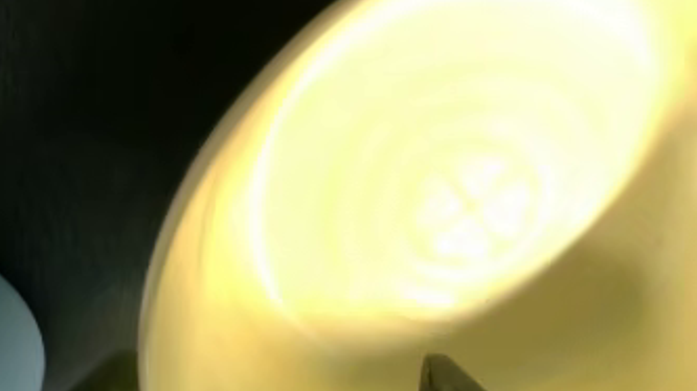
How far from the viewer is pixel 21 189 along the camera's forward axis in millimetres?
137

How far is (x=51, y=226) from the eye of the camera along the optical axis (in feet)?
0.465

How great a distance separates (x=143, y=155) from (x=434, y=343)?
72mm

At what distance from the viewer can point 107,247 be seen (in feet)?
0.476

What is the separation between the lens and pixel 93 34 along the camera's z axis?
123mm

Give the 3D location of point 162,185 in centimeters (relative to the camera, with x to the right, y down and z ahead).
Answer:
(-3.9, -0.2, 13.9)

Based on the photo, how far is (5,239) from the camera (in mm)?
142

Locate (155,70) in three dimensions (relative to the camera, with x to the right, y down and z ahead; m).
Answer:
(-0.037, -0.024, 0.127)

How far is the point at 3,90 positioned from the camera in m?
0.127

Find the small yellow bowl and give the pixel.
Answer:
(492, 182)

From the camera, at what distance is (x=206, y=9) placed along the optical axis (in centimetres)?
12.3

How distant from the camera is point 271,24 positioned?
0.125 m
